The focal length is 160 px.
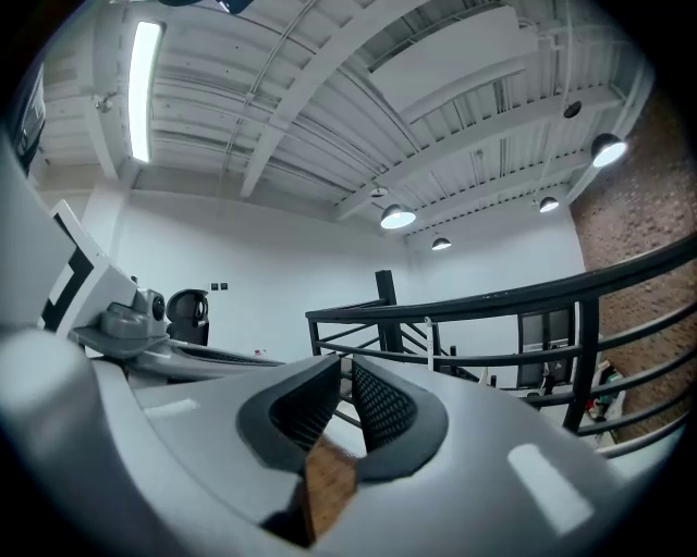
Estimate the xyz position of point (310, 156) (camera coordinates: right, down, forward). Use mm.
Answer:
(-514, -1710, 2031)

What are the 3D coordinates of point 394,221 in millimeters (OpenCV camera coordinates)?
(720, -814, 2360)

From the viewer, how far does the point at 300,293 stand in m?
2.585

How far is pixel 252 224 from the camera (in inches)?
87.11

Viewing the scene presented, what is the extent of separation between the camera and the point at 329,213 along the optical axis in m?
3.325

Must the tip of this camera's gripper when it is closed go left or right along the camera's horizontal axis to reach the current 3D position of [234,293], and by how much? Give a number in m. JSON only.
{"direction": "left", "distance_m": 1.477}

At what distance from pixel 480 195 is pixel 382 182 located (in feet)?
7.959

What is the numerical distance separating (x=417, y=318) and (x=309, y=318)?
0.806 meters

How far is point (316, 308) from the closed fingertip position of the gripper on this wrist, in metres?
2.728

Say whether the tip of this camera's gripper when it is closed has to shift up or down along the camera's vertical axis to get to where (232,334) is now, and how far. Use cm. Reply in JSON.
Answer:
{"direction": "down", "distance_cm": 71.1}

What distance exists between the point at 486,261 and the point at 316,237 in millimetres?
4925

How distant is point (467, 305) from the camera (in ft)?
1.557

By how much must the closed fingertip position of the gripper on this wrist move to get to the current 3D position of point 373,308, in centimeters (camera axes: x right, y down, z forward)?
(13.5, 10.9, 68.4)

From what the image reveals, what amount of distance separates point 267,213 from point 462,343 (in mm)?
6266

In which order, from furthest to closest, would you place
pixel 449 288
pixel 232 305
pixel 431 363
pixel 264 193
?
pixel 449 288 → pixel 264 193 → pixel 232 305 → pixel 431 363

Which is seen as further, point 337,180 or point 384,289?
point 337,180

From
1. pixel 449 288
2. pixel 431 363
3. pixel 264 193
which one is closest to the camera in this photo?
pixel 431 363

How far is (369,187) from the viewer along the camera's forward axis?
2762 millimetres

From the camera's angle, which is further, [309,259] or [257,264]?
[309,259]

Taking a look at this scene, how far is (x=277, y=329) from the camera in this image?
2228 mm

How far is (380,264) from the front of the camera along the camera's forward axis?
4269 mm

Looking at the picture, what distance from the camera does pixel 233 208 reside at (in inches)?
80.06

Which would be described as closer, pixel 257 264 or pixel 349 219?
pixel 257 264

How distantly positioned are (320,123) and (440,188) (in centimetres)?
285.3

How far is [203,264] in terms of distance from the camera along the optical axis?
1.701m

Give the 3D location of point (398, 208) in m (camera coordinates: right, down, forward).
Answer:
(0.674, -0.886, 2.034)

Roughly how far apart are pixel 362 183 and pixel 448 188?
2019mm
